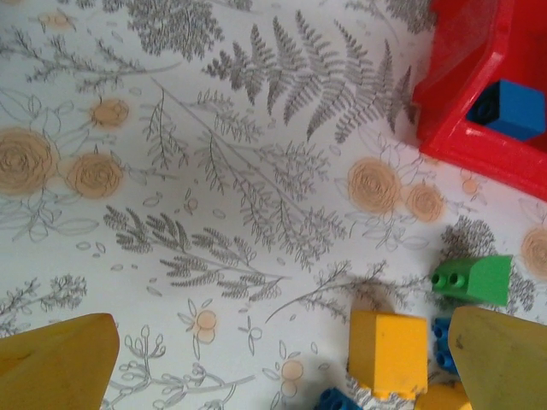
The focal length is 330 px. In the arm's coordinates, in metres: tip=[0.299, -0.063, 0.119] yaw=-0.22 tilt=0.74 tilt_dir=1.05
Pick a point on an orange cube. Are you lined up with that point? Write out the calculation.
Orange cube: pixel (386, 352)
Where the gripper would land if lowered vertically: (234, 308)
Error right in the image ≈ 0.077 m
Error up in the image ≈ -0.023 m
Image right, in the arm's axes = (cos(yaw), sin(yaw)) = (cos(-0.22), sin(-0.22)) = (0.976, -0.218)
Image up, in the arm's axes = (-sin(yaw), cos(yaw)) = (0.218, 0.976)
Move = error right × image right + error up × image up = 0.077 × (0.976, -0.218) + (-0.023) × (0.218, 0.976) = (0.070, -0.039) m
New position = tip + move = (0.299, -0.063) + (0.070, -0.039) = (0.369, -0.102) m
Length of the move = √(0.070² + (-0.039)²) = 0.080 m
Lined up (within 0.02 m)? 0.080 ≥ 0.02, so no
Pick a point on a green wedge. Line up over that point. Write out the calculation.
Green wedge: pixel (472, 278)
Where the gripper would land if lowered vertically: (234, 308)
Error right in the image ≈ 0.137 m
Error up in the image ≈ 0.015 m
Image right, in the arm's axes = (cos(yaw), sin(yaw)) = (cos(-0.22), sin(-0.22)) = (0.976, -0.218)
Image up, in the arm's axes = (-sin(yaw), cos(yaw)) = (0.218, 0.976)
Move = error right × image right + error up × image up = 0.137 × (0.976, -0.218) + 0.015 × (0.218, 0.976) = (0.137, -0.015) m
New position = tip + move = (0.299, -0.063) + (0.137, -0.015) = (0.436, -0.078) m
Length of the move = √(0.137² + (-0.015)²) = 0.138 m
Lined up to begin with (within 0.02 m)? 0.138 ≥ 0.02, so no
